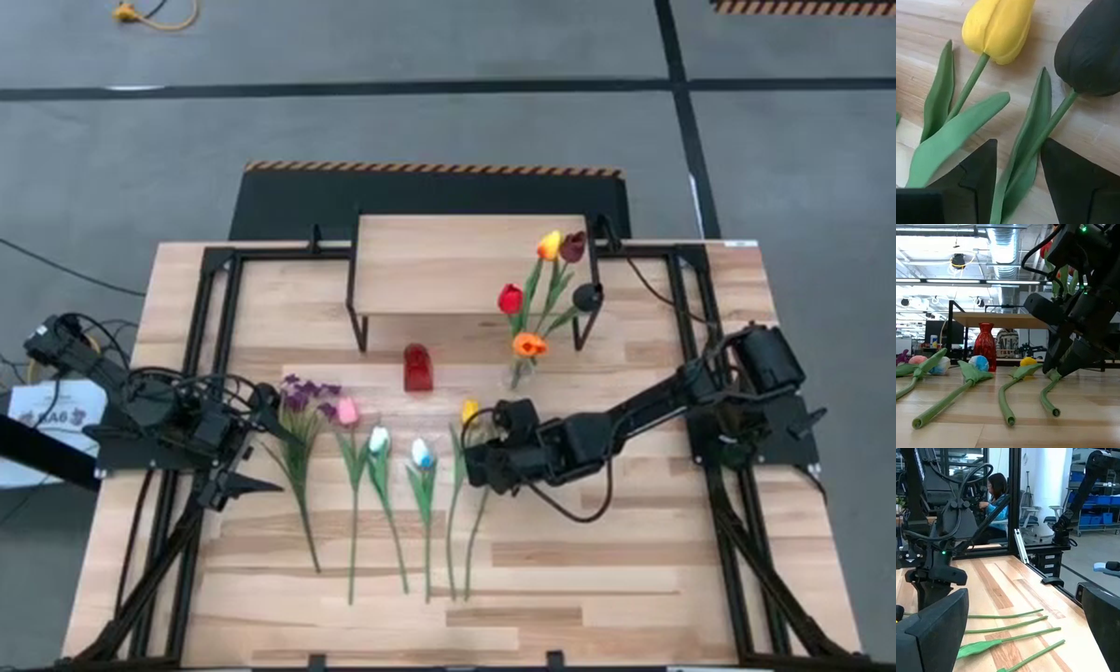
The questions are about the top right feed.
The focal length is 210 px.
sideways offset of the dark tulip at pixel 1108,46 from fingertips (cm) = right 2.6
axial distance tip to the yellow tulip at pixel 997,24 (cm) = 0.8
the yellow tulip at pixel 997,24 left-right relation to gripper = left
